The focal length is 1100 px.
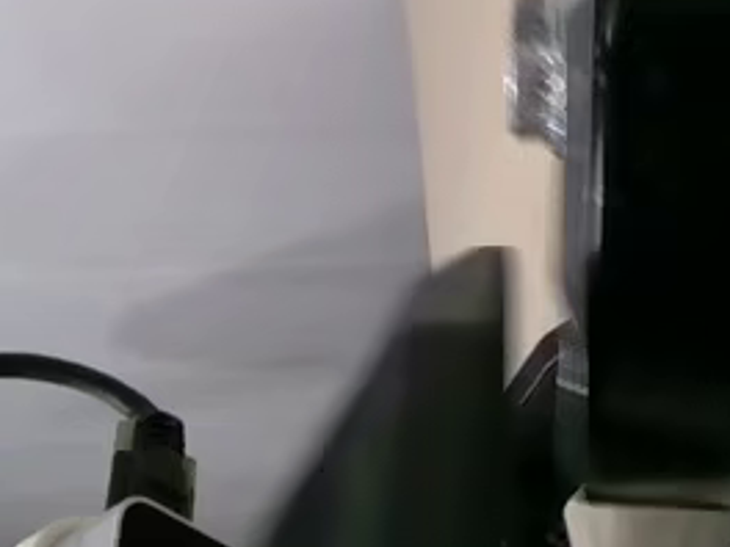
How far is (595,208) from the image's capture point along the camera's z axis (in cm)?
7.1

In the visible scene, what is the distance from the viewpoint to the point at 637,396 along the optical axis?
7.7 cm

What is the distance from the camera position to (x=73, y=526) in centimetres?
20.7

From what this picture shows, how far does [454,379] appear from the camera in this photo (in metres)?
0.08

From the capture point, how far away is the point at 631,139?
6.9cm

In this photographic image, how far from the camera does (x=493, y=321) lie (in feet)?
0.28
